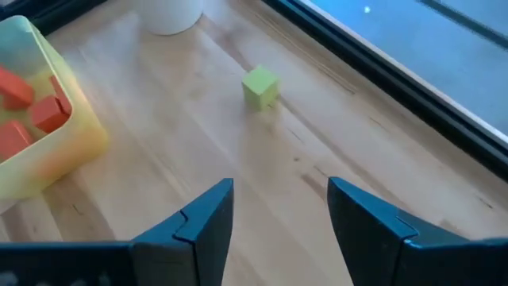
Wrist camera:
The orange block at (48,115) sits 11.8 in from the gripper's fingertips.
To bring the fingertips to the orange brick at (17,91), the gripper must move 11.9 in to the left, 0.2 in up and 8.4 in forward.
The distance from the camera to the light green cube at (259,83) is 10.9 in.
